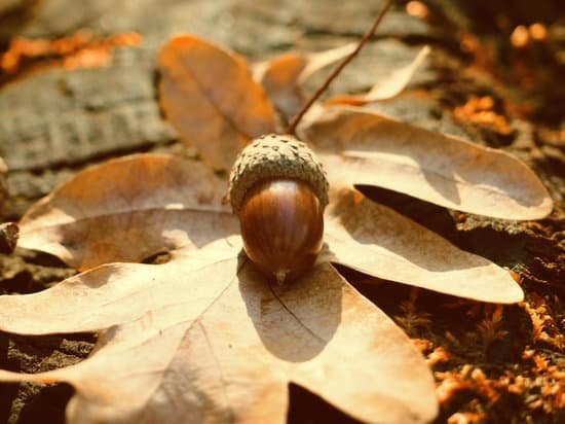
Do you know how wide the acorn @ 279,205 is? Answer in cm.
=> About 1.5 centimeters, judging by the image.
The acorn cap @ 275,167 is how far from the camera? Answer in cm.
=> Looks like 14.4 centimeters.
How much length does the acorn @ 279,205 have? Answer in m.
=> About 0.023 meters.
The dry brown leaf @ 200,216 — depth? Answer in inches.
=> Looks like 6.1 inches.
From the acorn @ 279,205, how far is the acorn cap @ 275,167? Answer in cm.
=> Approximately 0.7 centimeters.
